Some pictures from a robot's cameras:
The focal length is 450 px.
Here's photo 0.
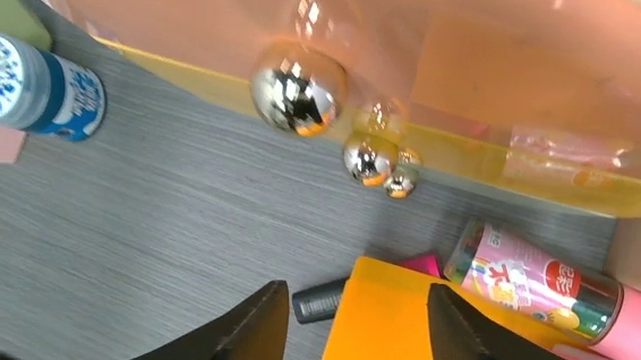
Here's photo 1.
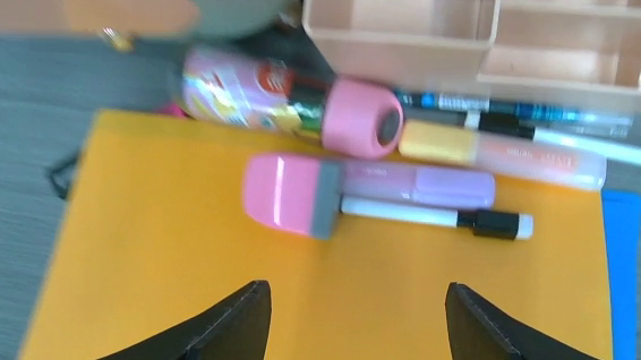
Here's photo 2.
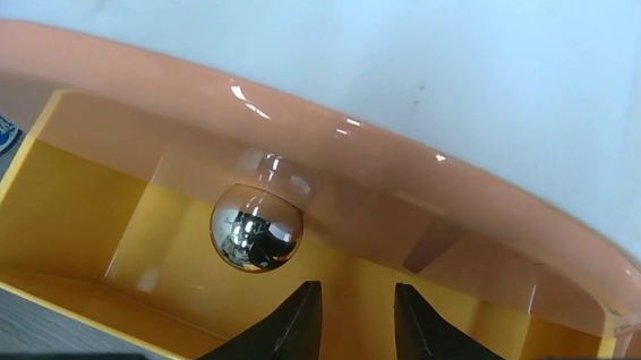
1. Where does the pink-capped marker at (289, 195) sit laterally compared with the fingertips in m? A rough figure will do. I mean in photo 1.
0.04 m to the left
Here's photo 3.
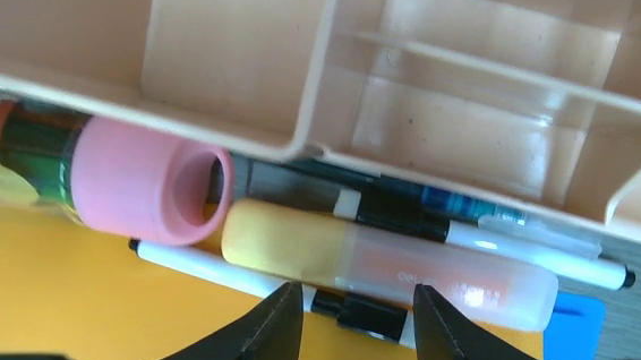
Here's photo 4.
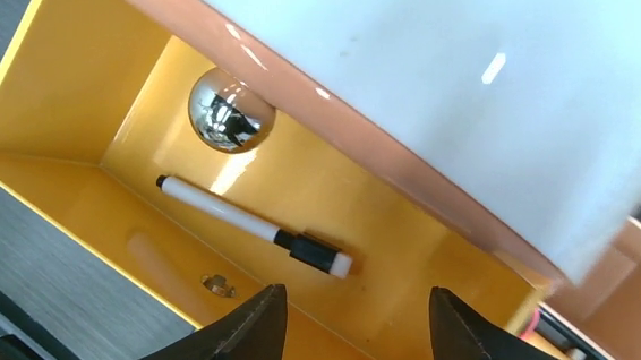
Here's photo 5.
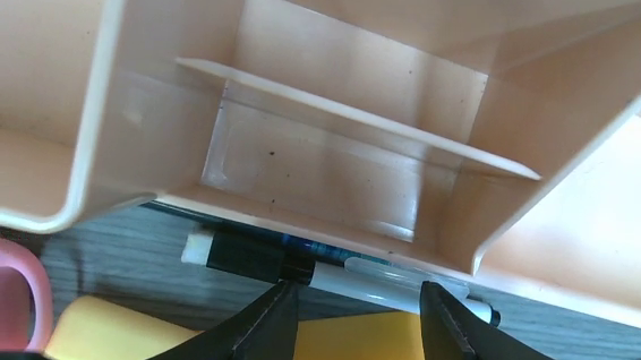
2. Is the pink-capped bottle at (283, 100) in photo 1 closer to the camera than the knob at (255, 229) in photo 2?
no
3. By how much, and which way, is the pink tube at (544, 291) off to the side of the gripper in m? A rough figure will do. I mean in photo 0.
0.10 m to the right
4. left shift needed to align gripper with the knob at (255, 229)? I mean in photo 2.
yes
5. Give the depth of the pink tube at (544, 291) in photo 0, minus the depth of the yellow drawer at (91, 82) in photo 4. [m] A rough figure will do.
0.05 m
